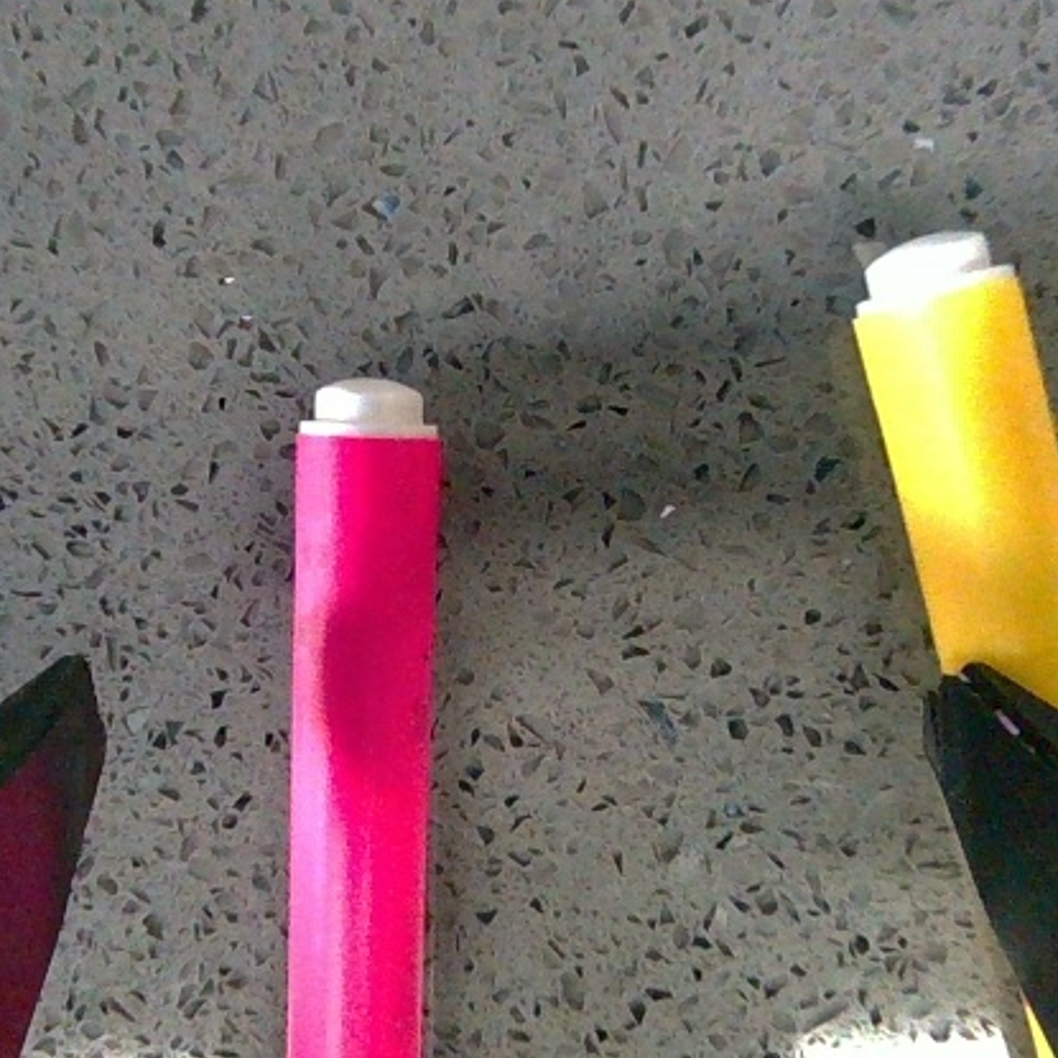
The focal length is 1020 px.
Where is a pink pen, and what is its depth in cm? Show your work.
Position in the image: (370, 452)
Endpoints: (295, 720), (432, 723)
Size in the image = sqrt((432 - 295)^2 + (723 - 720)^2) = 137 px
Real size ≈ 1.5 cm
Distance from the camera = focal length * real size / size in the image = 1020 * 1.5 / 137 = 11.2 cm
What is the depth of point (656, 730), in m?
0.111
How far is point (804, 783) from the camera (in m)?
0.108
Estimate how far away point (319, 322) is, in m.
0.114
